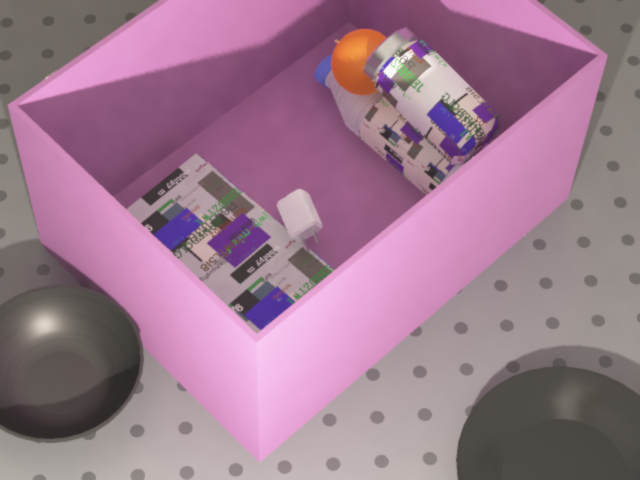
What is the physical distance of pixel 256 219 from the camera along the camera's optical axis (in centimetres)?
150.0

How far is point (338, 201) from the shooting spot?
1538mm

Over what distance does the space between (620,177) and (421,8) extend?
25.2cm

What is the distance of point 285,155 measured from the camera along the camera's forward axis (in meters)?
1.56

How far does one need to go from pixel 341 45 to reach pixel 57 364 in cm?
38.8

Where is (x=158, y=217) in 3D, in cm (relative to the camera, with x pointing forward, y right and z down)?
(149.9, -14.9, -2.1)

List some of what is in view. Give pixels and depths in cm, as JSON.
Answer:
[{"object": "jar", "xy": [431, 96], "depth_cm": 141.9}, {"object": "bowl", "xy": [65, 363], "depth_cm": 144.1}]

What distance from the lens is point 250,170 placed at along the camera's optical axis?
5.101 ft

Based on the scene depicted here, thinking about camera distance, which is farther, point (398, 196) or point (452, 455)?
point (398, 196)

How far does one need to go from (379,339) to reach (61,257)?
304mm

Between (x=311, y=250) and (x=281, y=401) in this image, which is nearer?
(x=281, y=401)

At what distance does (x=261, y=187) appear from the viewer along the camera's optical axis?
154.5 cm

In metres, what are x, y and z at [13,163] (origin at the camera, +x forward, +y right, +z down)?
(1.557, -0.294, -0.073)

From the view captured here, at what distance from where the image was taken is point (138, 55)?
4.613 ft

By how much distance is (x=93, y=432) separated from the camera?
1.37 m

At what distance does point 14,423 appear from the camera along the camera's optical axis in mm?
1394

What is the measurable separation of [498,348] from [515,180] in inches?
6.36

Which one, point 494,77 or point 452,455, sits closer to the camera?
point 452,455
